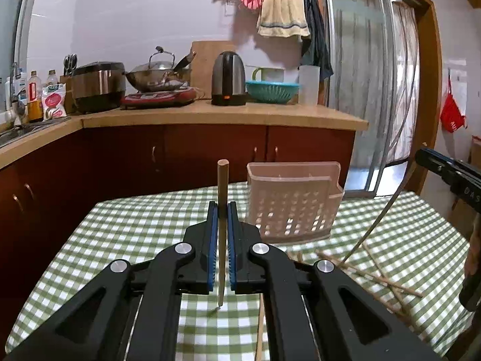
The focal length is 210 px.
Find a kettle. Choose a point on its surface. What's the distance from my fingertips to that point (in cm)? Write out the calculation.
Where the fingertips would meet: at (222, 211), depth ≈ 13.1 cm
Kettle: at (229, 78), depth ≈ 77.7 cm
Ahead = object depth − fingertip depth = 77.7 − 13.1 = 64.6 cm
Right of the fingertips ≈ 2.6 cm
Down from the fingertips ≈ -34.6 cm
Straight-line distance = √(ahead² + right² + down²) = √(64.6² + 2.6² + (-34.6)²) = 73.3 cm
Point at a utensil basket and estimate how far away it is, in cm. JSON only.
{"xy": [291, 202], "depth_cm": 32.7}
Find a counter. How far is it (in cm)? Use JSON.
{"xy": [223, 115], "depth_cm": 67.0}
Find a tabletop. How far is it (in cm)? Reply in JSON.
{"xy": [129, 226], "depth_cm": 40.8}
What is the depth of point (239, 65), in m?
0.80
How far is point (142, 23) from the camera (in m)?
1.04
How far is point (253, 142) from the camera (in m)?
0.71
